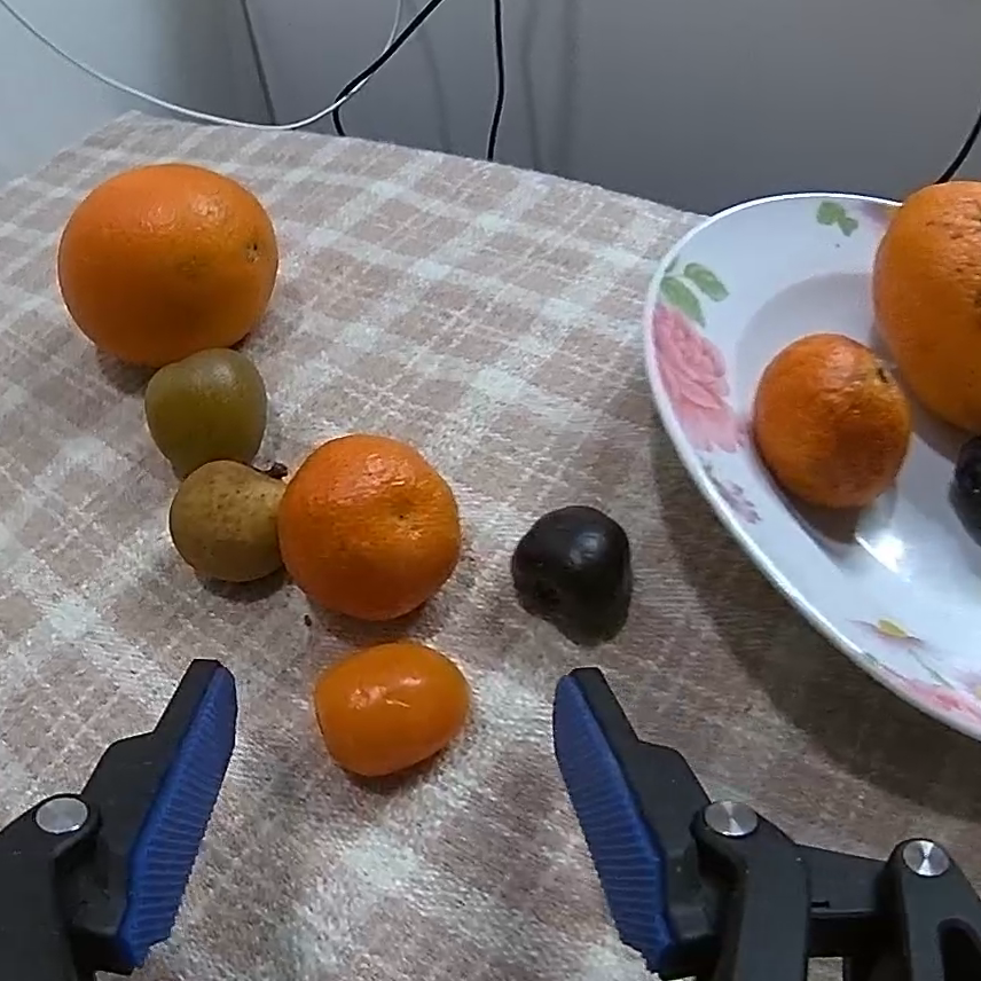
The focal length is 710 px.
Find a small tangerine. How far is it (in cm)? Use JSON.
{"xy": [392, 708], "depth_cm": 11.7}
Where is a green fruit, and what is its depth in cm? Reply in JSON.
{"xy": [206, 410], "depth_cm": 16.8}
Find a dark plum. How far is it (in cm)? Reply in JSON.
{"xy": [573, 588], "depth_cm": 13.1}
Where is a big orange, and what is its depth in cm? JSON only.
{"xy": [169, 261], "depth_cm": 17.7}
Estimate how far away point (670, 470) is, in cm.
16.2
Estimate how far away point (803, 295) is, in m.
0.170
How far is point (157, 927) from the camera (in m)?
0.069
